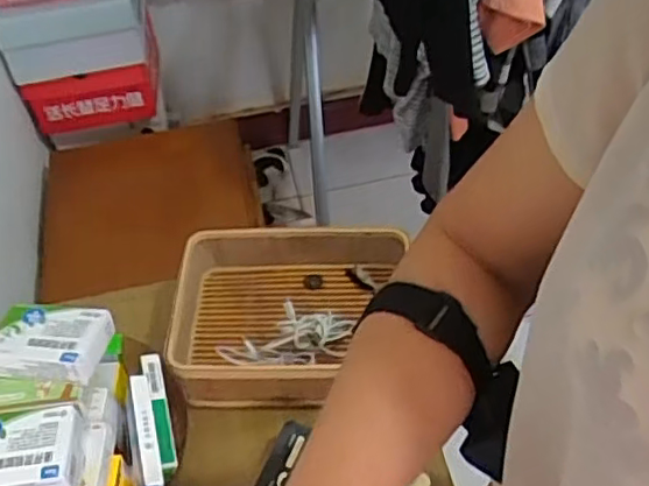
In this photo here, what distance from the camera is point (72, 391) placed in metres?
0.670

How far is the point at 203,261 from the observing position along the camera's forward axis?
0.897 metres

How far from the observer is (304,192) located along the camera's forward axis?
1.821 m

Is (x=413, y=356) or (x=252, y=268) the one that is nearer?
(x=413, y=356)

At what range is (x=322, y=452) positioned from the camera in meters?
0.332

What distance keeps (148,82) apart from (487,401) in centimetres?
105.3

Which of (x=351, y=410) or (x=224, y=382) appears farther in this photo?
(x=224, y=382)

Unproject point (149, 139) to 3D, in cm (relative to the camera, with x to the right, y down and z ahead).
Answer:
(-33.2, -19.7, 134.4)

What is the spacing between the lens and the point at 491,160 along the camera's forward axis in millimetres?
402

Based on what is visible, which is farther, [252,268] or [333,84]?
[333,84]

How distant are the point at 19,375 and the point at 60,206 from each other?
702mm

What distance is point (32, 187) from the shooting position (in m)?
1.282

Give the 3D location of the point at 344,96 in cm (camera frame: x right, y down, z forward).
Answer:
(5.2, -39.0, 187.9)

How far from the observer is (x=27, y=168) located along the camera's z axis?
1.268 m

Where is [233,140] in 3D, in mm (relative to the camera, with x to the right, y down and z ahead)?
(-176, -198, 1369)

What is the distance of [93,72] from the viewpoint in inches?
49.51

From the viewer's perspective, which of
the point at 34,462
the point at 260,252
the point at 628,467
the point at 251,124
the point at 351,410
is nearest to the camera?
the point at 628,467

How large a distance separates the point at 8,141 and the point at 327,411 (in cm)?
106.8

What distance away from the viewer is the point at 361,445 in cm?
33.9

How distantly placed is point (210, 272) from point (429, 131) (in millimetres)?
406

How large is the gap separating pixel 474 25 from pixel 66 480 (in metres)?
0.636

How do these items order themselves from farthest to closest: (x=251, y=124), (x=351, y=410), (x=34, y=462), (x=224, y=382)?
(x=251, y=124) → (x=224, y=382) → (x=34, y=462) → (x=351, y=410)
